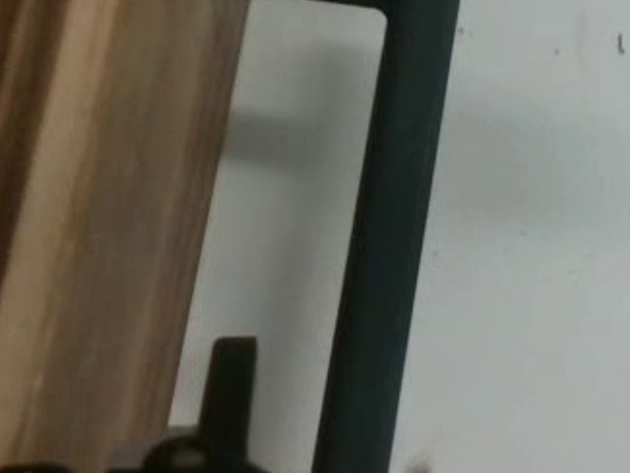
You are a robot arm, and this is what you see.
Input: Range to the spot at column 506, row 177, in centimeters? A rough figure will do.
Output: 31 cm
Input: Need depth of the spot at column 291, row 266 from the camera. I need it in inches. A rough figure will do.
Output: 12 in
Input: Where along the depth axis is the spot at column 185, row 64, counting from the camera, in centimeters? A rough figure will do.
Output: 25 cm
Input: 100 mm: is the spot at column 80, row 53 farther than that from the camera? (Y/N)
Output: Y
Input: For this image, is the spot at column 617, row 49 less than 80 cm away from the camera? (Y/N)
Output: Y
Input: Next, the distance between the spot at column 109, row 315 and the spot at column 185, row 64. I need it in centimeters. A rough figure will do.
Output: 6 cm
